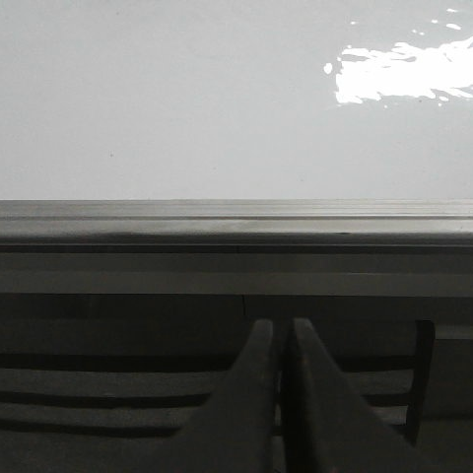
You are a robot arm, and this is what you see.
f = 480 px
Query: Would a 40cm advance of the TCP along its approach vector fall short of the whiteboard at (x=164, y=99)? Reply YES or NO.
Result: NO
Query: So if I just push forward from here, do I pass within 4.2cm of the whiteboard at (x=164, y=99)? Reply YES or NO.
Result: NO
